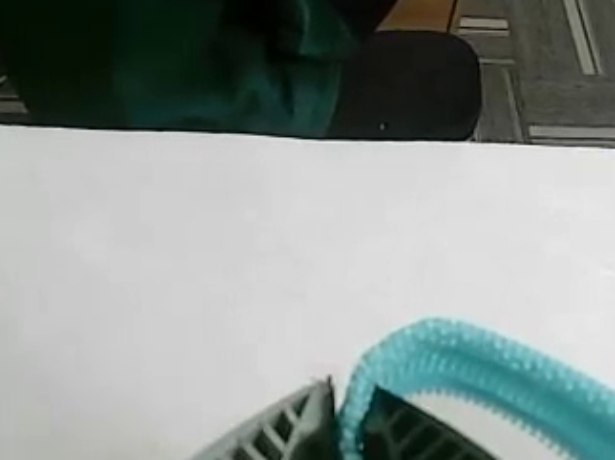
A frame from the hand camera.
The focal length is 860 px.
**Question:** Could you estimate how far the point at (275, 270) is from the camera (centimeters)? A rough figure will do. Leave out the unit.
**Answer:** 33

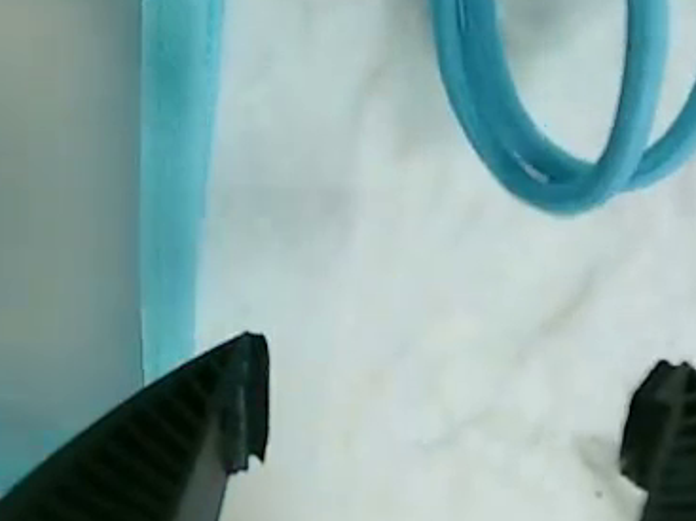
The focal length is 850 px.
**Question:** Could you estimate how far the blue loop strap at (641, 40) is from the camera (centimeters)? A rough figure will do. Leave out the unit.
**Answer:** 14

